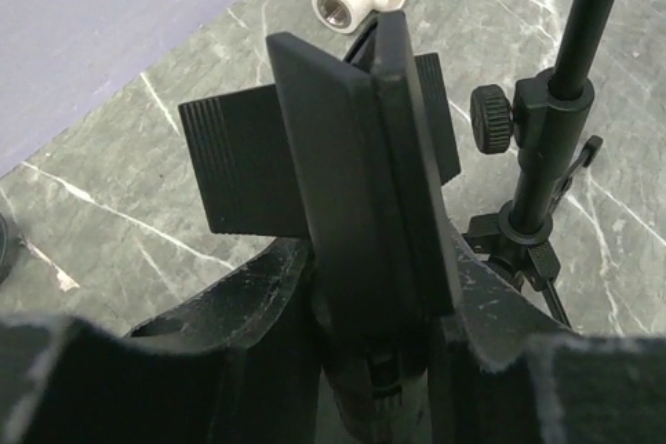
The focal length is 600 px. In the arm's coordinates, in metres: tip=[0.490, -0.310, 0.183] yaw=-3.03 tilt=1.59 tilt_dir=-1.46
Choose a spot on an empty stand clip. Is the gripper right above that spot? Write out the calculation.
Empty stand clip: at (355, 141)
Spot straight below the gripper: (406, 416)
Offset right in the image: about 0.001 m
Offset up in the image: about -0.026 m, ignoring height (the point only appears above the landing spot because of the viewpoint)
Image right, in the arm's axes = (cos(yaw), sin(yaw)) = (cos(-3.03), sin(-3.03)) = (-0.994, -0.111)
Image up, in the arm's axes = (-sin(yaw), cos(yaw)) = (0.111, -0.994)
Move = offset right * image right + offset up * image up = 0.001 * (-0.994, -0.111) + (-0.026) * (0.111, -0.994) = (-0.004, 0.026) m
New position = tip + move = (0.490, -0.310) + (-0.004, 0.026) = (0.486, -0.284) m
Length of the move = sqrt((-0.004)^2 + 0.026^2) = 0.026 m
Lined up (within 0.02 m)? 0.026 >= 0.02, so no
